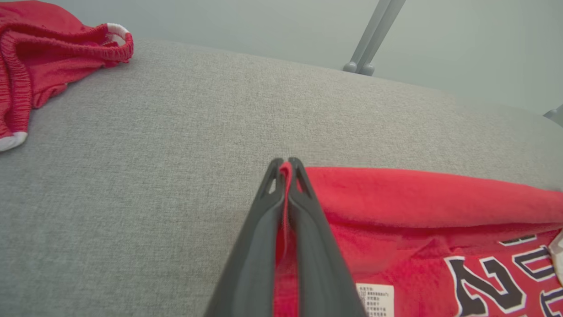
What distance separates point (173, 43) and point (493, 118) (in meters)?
0.52

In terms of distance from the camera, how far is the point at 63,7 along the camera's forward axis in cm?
46.2

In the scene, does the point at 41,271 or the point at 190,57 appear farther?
the point at 190,57

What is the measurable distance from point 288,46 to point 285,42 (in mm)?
14

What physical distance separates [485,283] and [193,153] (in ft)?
0.82

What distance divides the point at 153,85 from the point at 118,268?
0.17m

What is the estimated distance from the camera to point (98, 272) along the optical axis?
0.403ft

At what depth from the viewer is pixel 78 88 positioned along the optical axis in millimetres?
200

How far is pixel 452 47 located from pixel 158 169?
2.796ft

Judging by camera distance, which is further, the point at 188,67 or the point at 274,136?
the point at 188,67

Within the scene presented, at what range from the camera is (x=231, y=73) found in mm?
266

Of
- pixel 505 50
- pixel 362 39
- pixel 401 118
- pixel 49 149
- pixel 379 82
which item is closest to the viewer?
pixel 49 149

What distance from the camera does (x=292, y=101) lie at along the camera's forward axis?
0.835ft

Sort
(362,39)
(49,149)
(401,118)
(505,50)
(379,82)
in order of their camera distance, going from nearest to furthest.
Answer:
(49,149) < (401,118) < (379,82) < (362,39) < (505,50)

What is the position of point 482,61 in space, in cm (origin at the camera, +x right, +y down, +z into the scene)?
(65.2, -31.4, 69.5)

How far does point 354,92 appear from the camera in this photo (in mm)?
304

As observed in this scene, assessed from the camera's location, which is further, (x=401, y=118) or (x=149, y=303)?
(x=401, y=118)

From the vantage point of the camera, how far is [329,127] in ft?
0.78

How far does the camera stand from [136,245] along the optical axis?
13.5cm

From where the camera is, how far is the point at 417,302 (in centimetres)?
14.8

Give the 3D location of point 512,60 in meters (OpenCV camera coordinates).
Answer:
(0.762, -0.323, 0.695)

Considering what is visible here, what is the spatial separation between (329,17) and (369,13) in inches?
4.05

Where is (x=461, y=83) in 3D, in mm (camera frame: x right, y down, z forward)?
(628, -262, 758)
